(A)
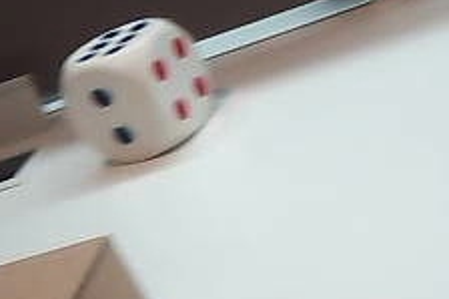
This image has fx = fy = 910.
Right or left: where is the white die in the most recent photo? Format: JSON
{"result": "left"}
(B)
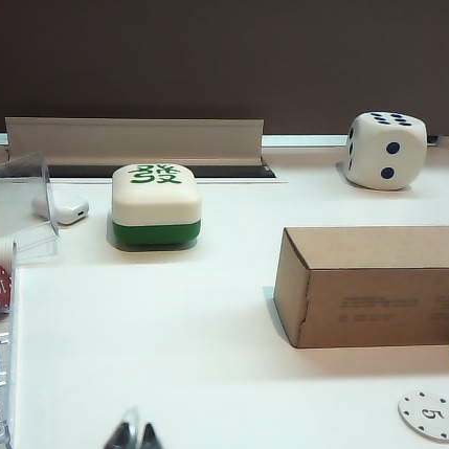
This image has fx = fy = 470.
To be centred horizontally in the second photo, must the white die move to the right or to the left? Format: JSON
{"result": "left"}
